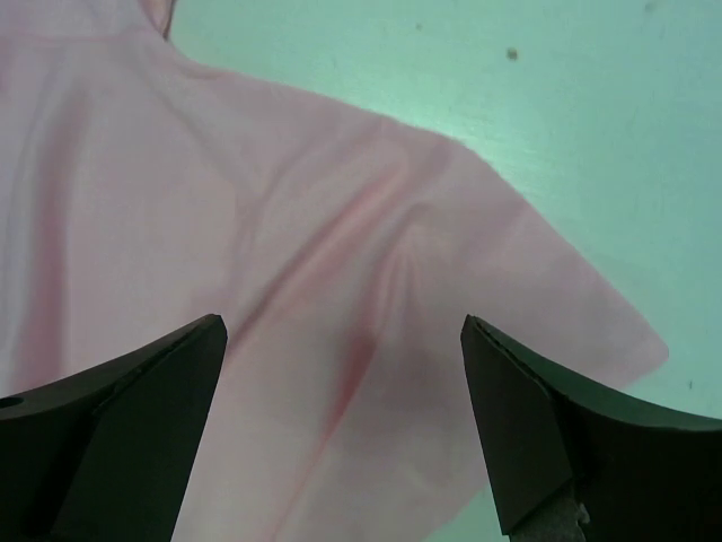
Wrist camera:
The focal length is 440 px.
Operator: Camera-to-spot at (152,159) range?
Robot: roughly 28.4cm
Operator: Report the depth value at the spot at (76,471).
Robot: roughly 7.2cm
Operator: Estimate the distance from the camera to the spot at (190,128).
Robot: roughly 27.8cm
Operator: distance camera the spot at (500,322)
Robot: roughly 26.5cm
